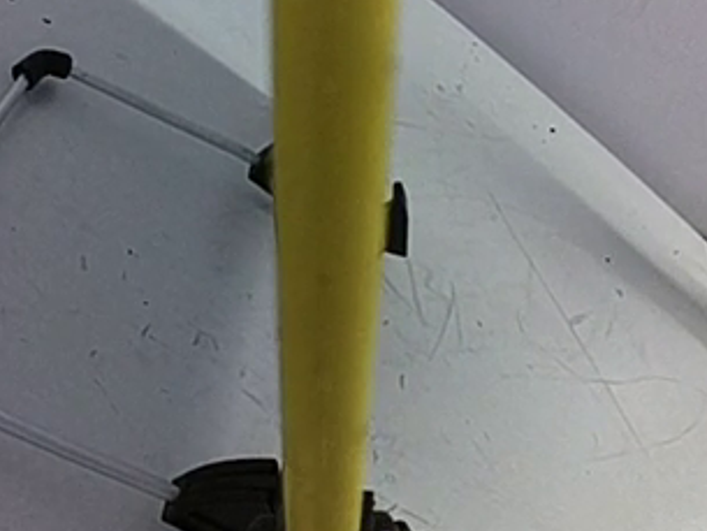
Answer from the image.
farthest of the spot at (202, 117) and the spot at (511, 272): spot at (511, 272)
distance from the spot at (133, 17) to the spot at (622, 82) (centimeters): 47
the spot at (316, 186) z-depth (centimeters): 4
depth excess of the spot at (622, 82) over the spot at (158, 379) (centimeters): 43
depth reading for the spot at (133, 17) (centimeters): 36
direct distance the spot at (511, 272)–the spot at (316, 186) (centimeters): 39
